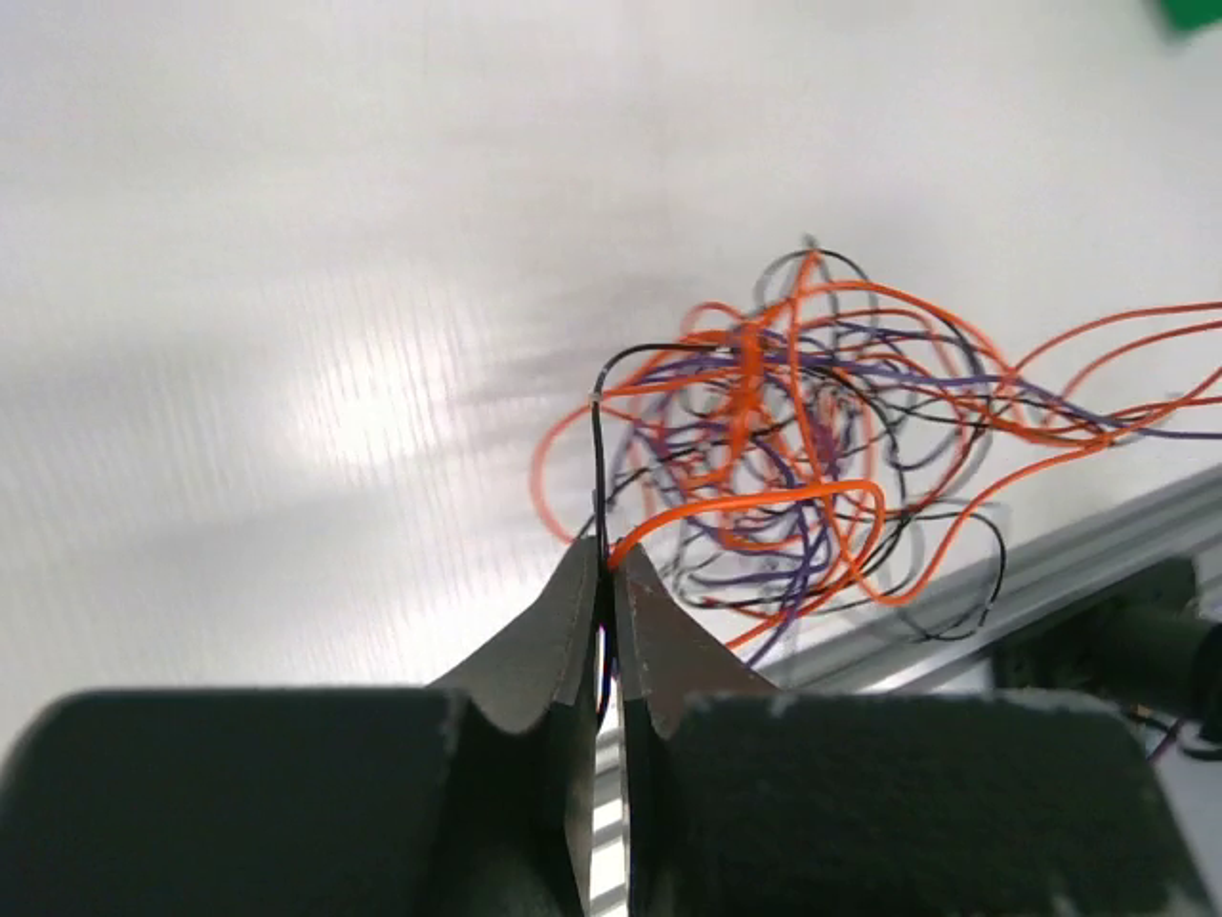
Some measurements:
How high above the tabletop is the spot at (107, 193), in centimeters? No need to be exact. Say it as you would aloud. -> Zero centimetres
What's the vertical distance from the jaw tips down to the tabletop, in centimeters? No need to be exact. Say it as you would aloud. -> Fifteen centimetres
